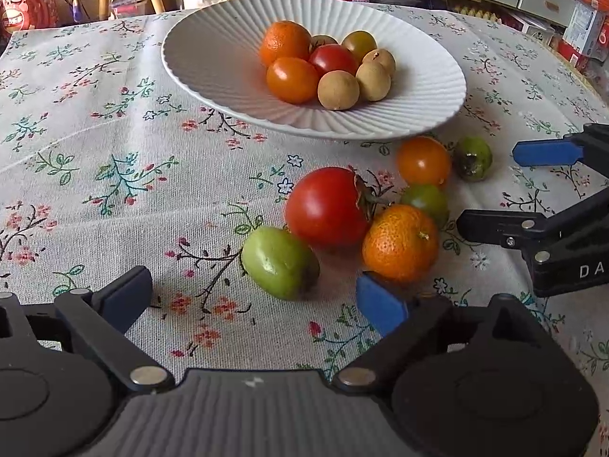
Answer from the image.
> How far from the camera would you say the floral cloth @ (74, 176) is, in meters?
0.165
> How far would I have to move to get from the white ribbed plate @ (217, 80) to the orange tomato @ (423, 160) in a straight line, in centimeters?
11.2
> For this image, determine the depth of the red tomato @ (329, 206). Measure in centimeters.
12.2
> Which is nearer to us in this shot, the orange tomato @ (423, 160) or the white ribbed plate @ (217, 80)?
orange tomato
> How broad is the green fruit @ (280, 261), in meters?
0.029
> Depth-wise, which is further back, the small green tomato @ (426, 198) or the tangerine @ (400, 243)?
small green tomato
